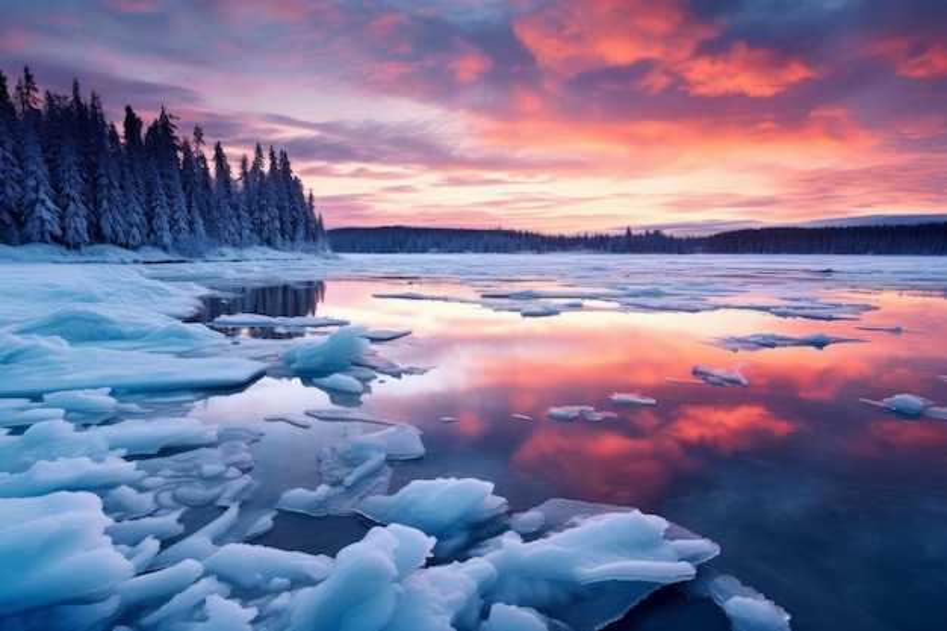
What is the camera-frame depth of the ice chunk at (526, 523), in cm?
353.3
